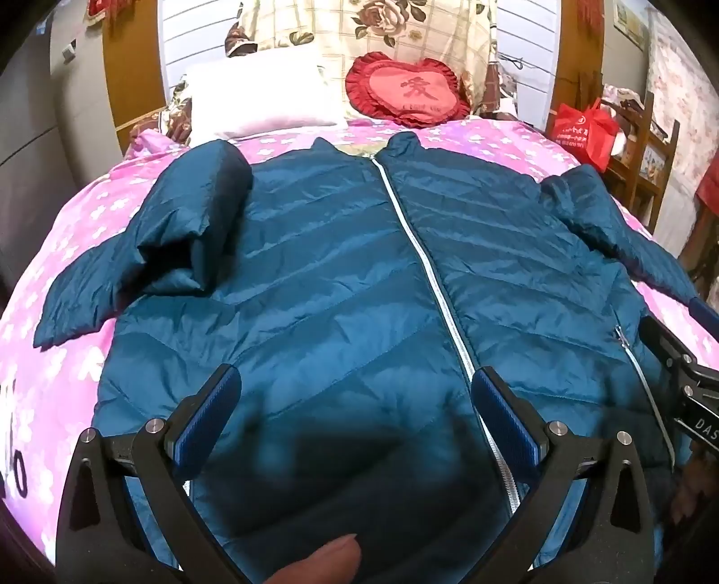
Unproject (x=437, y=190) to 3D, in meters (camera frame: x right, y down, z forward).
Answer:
(0.105, -0.135, 0.330)

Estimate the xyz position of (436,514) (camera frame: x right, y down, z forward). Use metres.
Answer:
(0.039, 0.105, 0.098)

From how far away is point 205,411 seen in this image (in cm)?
7.6

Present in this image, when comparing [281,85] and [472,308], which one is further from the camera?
[281,85]

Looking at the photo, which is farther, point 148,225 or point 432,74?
point 432,74

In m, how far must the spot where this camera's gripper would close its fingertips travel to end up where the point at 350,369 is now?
0.029

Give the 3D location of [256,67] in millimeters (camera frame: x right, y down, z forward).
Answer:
(-287, -660, 562)

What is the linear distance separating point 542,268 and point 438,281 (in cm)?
11.1

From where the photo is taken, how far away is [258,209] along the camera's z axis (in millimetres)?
293

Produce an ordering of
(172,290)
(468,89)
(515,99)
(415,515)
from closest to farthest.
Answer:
1. (415,515)
2. (172,290)
3. (468,89)
4. (515,99)

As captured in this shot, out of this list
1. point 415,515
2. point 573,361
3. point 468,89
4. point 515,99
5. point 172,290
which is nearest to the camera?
point 415,515

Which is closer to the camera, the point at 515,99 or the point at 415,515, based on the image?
the point at 415,515

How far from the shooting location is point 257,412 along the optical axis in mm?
139

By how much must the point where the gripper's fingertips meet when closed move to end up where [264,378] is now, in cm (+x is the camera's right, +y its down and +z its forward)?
(-5.4, 1.5, 2.2)

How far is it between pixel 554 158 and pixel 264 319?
32.50 inches

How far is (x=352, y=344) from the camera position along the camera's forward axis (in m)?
0.168

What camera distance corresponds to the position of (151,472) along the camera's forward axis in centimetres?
4.5

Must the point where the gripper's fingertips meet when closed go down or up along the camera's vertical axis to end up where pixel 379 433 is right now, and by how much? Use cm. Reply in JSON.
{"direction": "down", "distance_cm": 3.8}

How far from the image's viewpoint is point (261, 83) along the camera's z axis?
568 mm

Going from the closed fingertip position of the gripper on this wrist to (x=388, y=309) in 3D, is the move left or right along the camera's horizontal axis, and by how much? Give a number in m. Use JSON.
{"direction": "right", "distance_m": 0.023}

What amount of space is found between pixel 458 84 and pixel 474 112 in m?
0.129

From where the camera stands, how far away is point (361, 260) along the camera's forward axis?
0.226 metres

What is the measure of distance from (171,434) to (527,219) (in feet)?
1.251

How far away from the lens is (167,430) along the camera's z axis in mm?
62

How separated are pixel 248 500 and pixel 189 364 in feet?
0.328

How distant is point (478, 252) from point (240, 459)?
0.247 meters

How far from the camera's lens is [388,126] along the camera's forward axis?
771 mm
